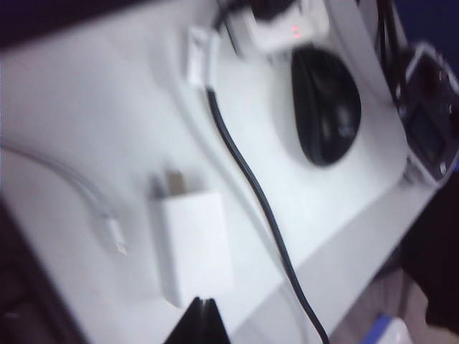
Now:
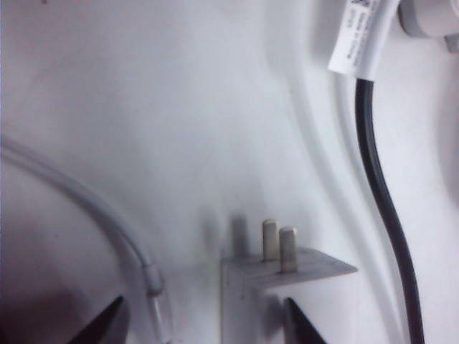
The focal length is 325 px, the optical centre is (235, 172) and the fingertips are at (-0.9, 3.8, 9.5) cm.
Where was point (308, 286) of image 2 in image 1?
[192, 199]
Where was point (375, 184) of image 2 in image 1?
[228, 144]
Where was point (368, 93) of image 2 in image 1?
[214, 94]
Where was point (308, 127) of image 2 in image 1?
[187, 119]
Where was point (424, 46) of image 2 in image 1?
[254, 65]
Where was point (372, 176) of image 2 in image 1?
[225, 140]
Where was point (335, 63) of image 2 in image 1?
[190, 79]
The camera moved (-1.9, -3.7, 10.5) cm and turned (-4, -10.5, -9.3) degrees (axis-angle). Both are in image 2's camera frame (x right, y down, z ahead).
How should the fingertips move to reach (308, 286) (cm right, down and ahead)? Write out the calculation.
In image 1: (192, 199)
Lens distortion: small
Without the rotation = (192, 199) rotated by (4, 10.5, 9.3) degrees = (250, 174)
Parallax in y = 174 - 286 = -112 px
Pixels from centre = 174 - 172 = 2 px
Depth = (focal length * move down - pixels from centre * move ahead) / parallax = (325 * (-3.7) - 2 * 10.5) / (-112) = (-1202.5 - 21) / (-112) = -1223.5 / (-112) = 10.9 cm
Right of the camera = (x - centre x) * depth / focal length = (308 - 235) * 10.9 / 325 = 2.4 cm
Down from the camera = (y - centre y) * depth / focal length = (286 - 172) * 10.9 / 325 = 3.8 cm
From the fingertips = (right, down, depth) - fingertips = (2.4, 3.8, 10.9) - (-0.9, 3.8, 9.5) = (3.3, 0.0, 1.4) cm
Would closing now pinch that exact spot? maybe
